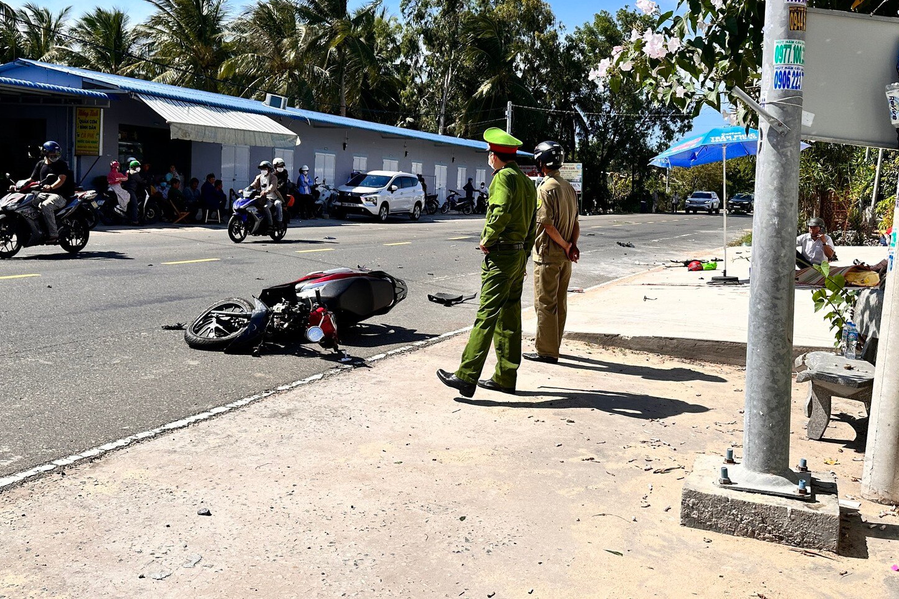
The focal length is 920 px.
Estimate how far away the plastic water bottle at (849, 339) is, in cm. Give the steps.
Edge pixels: (851, 321), (847, 358)
Physical size ≈ 24.4 cm
Apparent size = sqrt((851 - 847)^2 + (358 - 321)^2) = 37 px
Distance = focal length * physical size / apparent size = 920 * 24.4 / 37 = 606.7 cm
